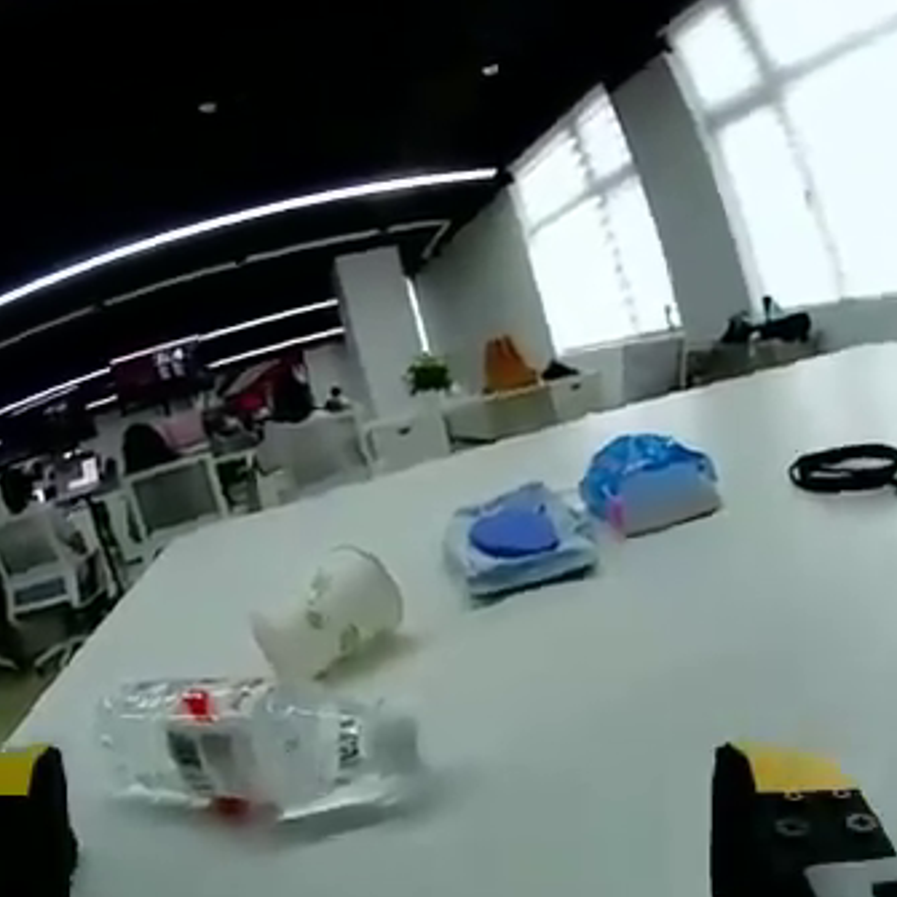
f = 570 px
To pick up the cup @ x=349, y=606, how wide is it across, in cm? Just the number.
5.9
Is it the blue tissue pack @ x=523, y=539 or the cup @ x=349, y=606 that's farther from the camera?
blue tissue pack
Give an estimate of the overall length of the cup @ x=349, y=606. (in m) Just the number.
0.099
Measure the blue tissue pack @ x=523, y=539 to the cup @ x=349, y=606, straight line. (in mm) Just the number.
199
